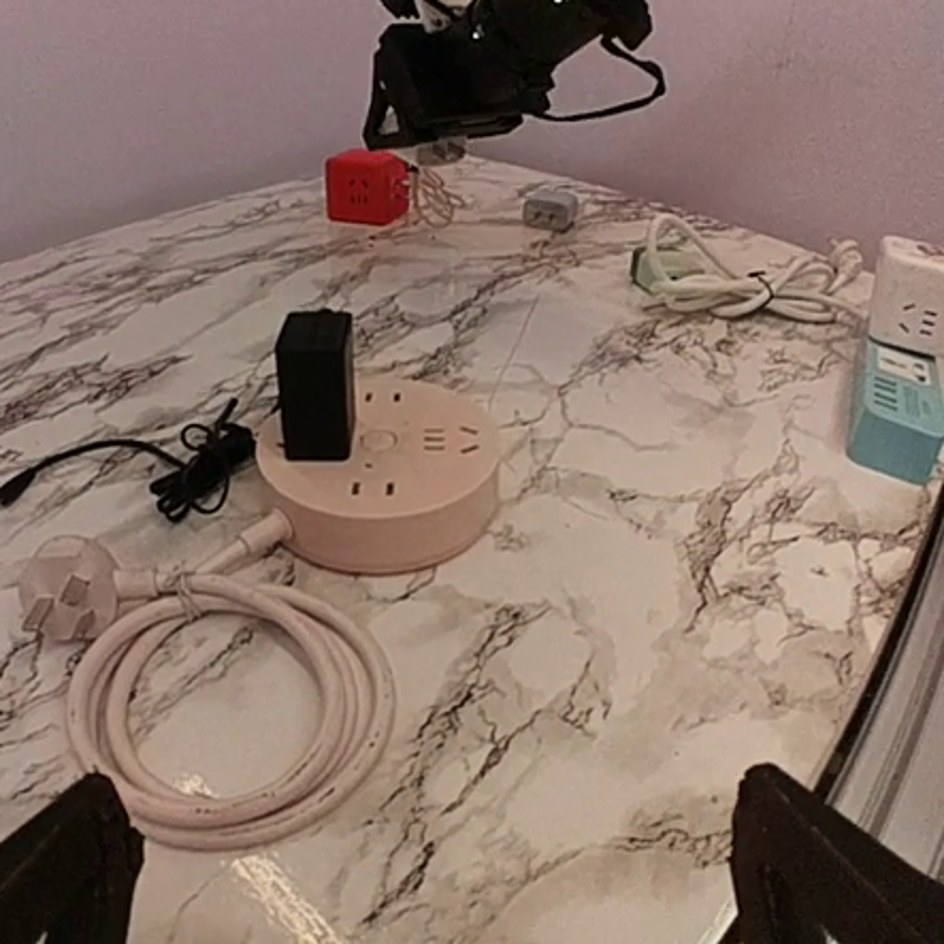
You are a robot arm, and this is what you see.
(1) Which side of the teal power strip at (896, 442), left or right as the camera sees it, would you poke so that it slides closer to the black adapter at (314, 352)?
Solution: right
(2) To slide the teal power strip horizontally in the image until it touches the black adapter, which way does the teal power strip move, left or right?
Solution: left
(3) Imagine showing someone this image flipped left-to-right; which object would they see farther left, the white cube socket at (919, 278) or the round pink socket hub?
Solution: the white cube socket
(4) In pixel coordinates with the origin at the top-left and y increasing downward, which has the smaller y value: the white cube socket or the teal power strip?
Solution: the white cube socket
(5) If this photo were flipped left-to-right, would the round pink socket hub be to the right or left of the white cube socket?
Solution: right
